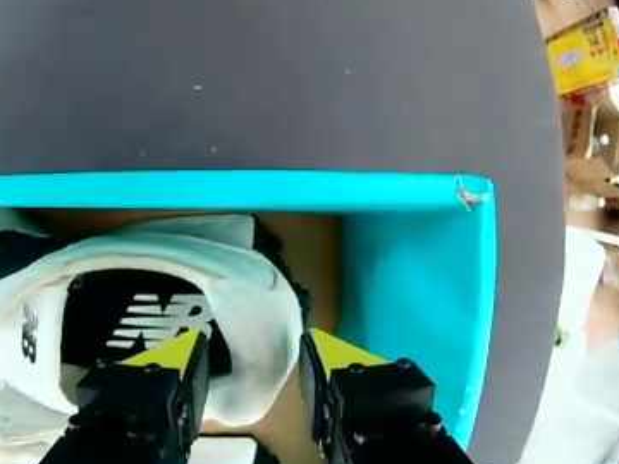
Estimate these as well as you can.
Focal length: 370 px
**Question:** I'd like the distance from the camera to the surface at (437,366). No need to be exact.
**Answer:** 12 centimetres

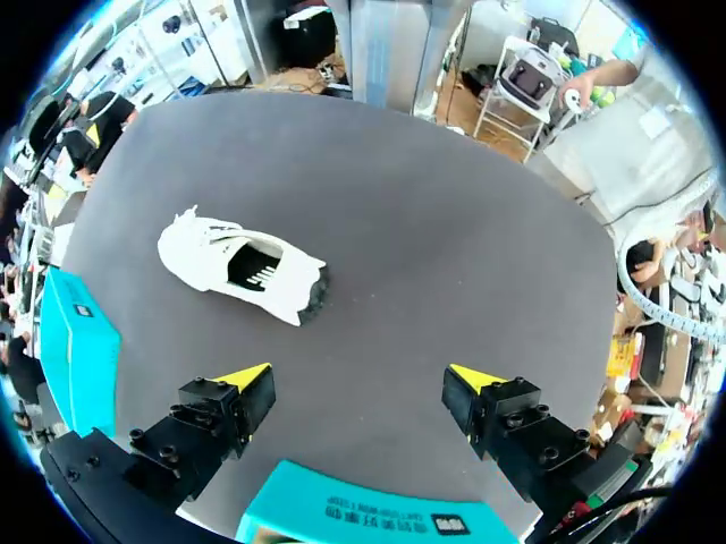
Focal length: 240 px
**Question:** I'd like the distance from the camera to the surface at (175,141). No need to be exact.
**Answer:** 39 centimetres

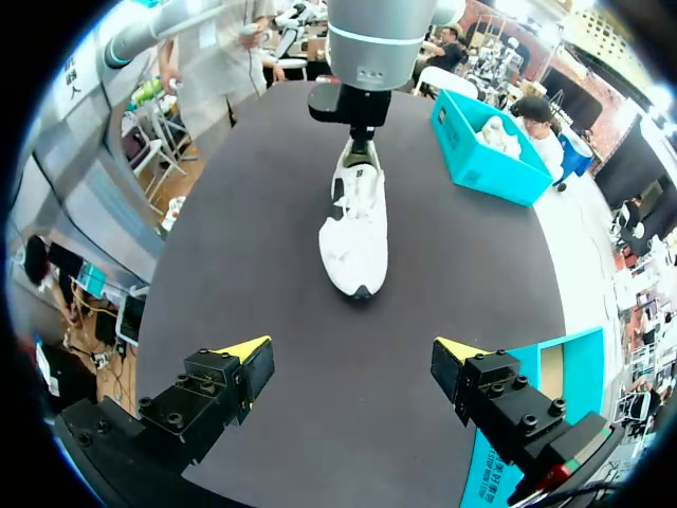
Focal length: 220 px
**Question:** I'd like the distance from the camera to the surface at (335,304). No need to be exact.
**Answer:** 35 centimetres

